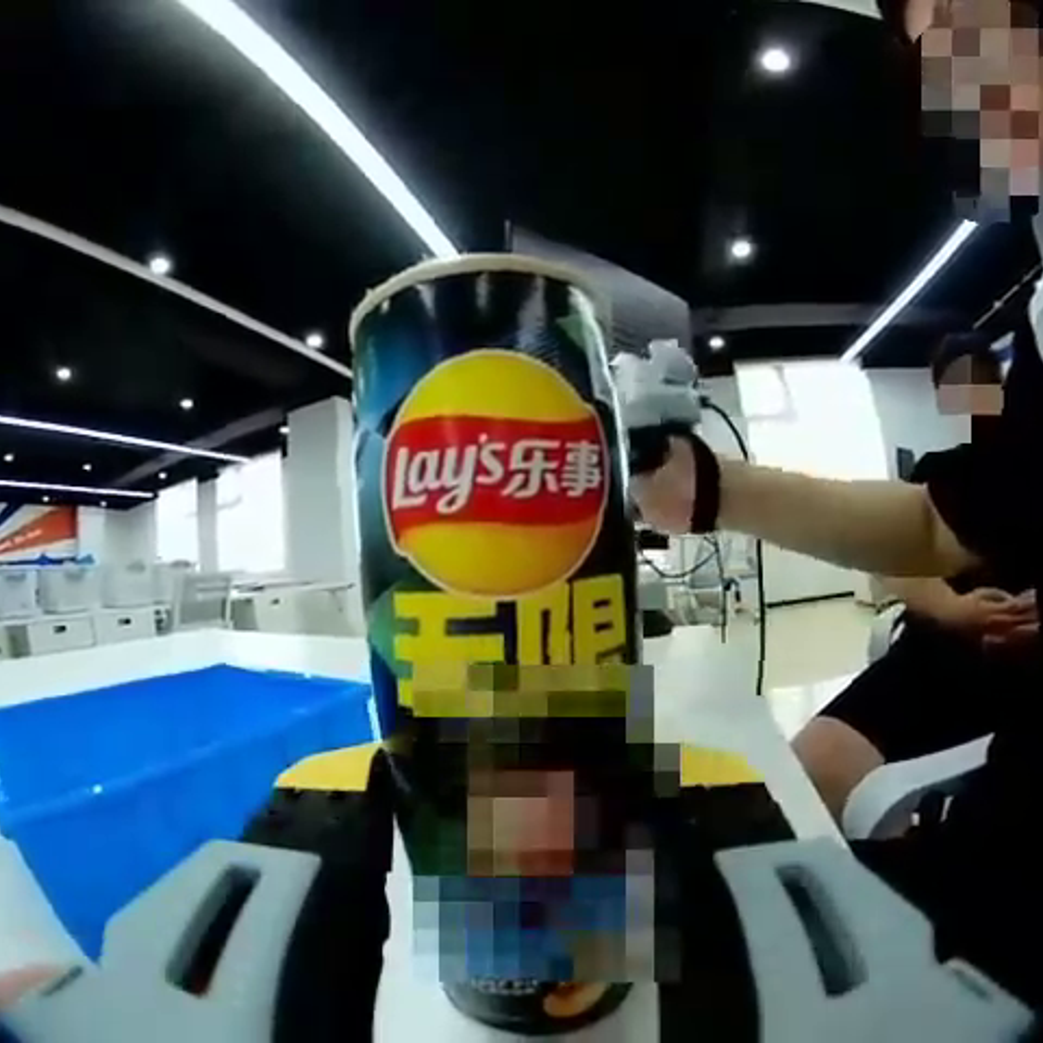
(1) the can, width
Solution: 57 millimeters
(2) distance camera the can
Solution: 81 millimeters
